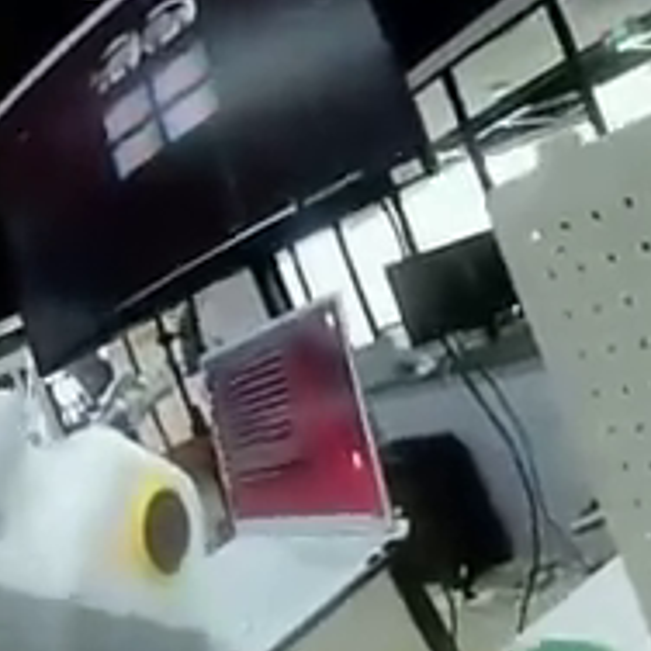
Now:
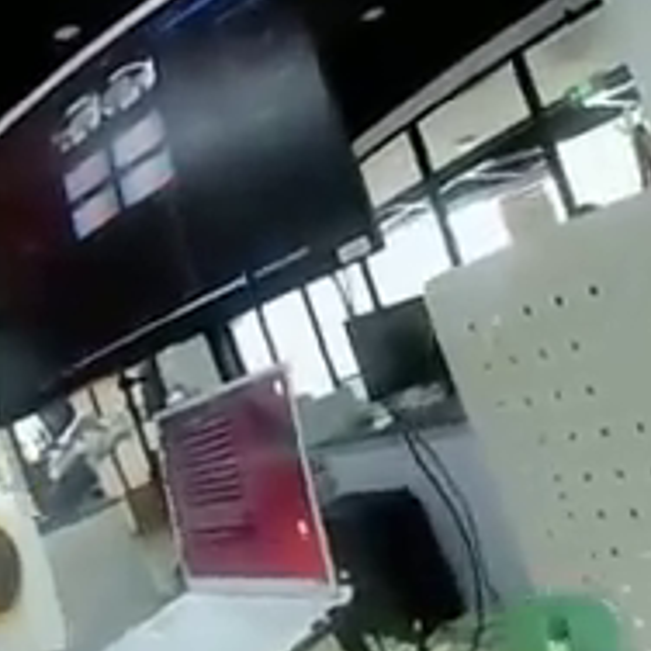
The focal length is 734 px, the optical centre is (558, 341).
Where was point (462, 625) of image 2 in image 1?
[512, 569]
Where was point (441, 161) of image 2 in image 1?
[476, 107]
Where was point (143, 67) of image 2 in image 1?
[183, 2]
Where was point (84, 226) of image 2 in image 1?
[125, 166]
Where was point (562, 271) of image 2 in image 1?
[632, 172]
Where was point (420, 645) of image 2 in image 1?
[466, 591]
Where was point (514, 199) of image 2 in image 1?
[551, 142]
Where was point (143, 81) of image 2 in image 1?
[184, 15]
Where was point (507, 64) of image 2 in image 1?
[540, 8]
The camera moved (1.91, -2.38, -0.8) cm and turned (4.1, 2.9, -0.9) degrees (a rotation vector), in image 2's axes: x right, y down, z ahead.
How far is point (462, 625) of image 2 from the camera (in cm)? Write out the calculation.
In image 1: (512, 569)
Lens distortion: too large to triangulate
Depth ≈ 249.2 cm
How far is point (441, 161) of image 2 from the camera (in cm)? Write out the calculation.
In image 1: (476, 107)
Lens distortion: too large to triangulate
Depth ≈ 468.2 cm
